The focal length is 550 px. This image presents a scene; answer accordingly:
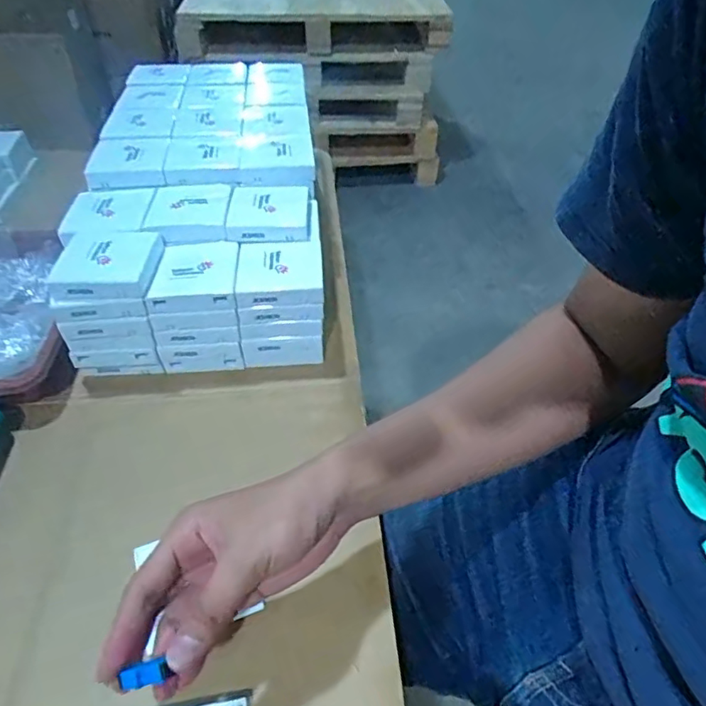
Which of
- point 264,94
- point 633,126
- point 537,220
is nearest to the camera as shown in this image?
point 633,126

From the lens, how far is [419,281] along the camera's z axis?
209.3cm

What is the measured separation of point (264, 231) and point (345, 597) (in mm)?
367

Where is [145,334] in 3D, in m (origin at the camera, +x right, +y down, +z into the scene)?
(-0.206, -0.018, 0.547)

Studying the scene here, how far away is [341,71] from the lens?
81.17 inches

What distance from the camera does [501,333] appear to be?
196.6cm

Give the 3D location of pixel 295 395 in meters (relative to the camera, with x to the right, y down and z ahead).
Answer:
(-0.060, 0.045, 0.573)

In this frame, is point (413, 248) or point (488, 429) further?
point (413, 248)

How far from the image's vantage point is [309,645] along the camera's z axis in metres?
0.407

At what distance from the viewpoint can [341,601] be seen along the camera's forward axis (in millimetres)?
430

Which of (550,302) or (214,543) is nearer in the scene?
(214,543)

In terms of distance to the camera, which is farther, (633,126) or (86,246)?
(86,246)

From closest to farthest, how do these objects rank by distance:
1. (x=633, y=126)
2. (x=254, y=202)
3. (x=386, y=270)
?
(x=633, y=126) → (x=254, y=202) → (x=386, y=270)

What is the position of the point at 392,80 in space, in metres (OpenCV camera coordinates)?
(0.163, -1.126, 2.254)

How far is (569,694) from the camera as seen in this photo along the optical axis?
1.102 feet

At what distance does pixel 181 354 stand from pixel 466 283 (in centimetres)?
165.9

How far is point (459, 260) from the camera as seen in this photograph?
221.2cm

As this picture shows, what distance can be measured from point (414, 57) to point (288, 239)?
205.9cm

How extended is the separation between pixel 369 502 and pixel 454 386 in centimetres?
10.4

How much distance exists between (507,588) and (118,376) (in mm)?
430

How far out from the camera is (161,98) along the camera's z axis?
0.745 m

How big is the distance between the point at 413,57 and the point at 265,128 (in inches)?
73.96

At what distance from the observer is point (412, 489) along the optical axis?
382 millimetres
